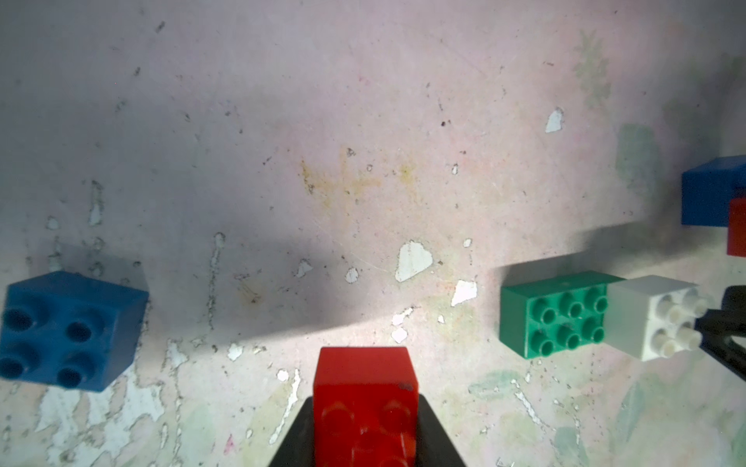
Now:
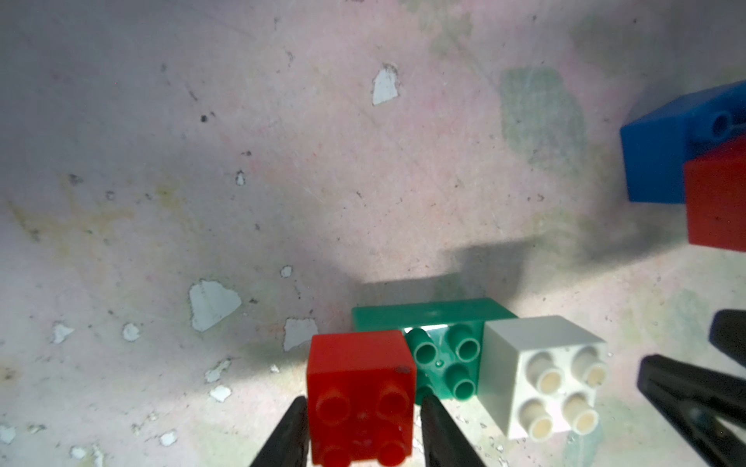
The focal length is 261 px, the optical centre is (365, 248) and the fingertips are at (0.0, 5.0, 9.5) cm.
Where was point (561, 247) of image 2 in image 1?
[637, 250]
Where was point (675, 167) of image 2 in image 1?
[720, 202]
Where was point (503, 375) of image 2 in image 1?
[632, 318]
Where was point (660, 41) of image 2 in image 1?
[709, 120]
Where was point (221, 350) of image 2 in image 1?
[409, 299]
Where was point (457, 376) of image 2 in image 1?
[591, 326]
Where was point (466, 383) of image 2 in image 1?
[599, 329]
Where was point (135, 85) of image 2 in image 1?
[408, 93]
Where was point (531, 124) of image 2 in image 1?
[632, 162]
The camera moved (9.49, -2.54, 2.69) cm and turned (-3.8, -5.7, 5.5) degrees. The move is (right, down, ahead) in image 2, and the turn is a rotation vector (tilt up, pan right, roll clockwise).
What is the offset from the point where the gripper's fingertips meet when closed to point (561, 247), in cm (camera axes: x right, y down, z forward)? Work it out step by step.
Same point in image 1: (637, 250)
Lens distortion: small
Corrected for the turn = (637, 250) rotated by (3.8, 5.7, -5.5) degrees = (697, 201)
Shift in x = 697 − 561 = 136 px
Pixels from centre = 697 − 365 = 332 px
Depth = (focal length × move right − pixels from centre × move ahead) ÷ shift = (261 × 9.49 − 332 × 2.69) ÷ 136 = (2476.89 − 893.08) ÷ 136 = 1583.81 ÷ 136 = 11.6 cm
Right of the camera = (x − centre x) × depth ÷ focal length = (561 − 365) × 11.6 ÷ 261 = 8.7 cm
Down from the camera = (y − centre y) × depth ÷ focal length = (247 − 248) × 11.6 ÷ 261 = 0.0 cm
Offset = (right, down, depth) − fingertips = (8.7, 0.0, 11.6) − (0.0, 5.0, 9.5) = (8.7, -5.0, 2.1) cm
Is that point where the fingertips would close? no
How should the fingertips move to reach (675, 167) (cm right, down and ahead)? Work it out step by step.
Same point in image 1: (720, 202)
Lens distortion: small
Corrected for the turn = (720, 202) rotated by (3.8, 5.7, -5.5) degrees = (806, 133)
Shift in x = 806 − 675 = 131 px
Pixels from centre = 806 − 365 = 441 px
Depth = (focal length × move right − pixels from centre × move ahead) ÷ shift = (261 × 9.49 − 441 × 2.69) ÷ 131 = (2476.89 − 1186.29) ÷ 131 = 1290.6 ÷ 131 = 9.9 cm
Right of the camera ≈ 11.8 cm
Down from the camera ≈ -2.9 cm
Offset = (right, down, depth) − fingertips = (11.8, -2.9, 9.9) − (0.0, 5.0, 9.5) = (11.8, -7.9, 0.4) cm
Is that point where the fingertips would close? no
